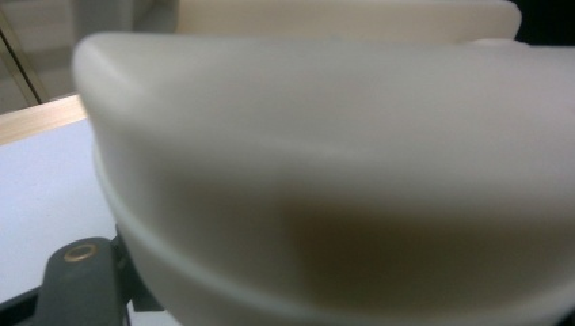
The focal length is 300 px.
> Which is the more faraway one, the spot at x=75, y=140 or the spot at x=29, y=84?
the spot at x=29, y=84
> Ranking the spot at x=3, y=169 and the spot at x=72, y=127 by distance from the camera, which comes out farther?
the spot at x=72, y=127
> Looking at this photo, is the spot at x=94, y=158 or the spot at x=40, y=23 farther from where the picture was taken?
the spot at x=40, y=23
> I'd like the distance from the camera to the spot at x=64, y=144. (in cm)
~21.1 centimetres
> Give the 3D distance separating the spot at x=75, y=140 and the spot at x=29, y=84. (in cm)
~116.8 centimetres
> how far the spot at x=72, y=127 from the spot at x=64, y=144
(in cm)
~2.4 centimetres
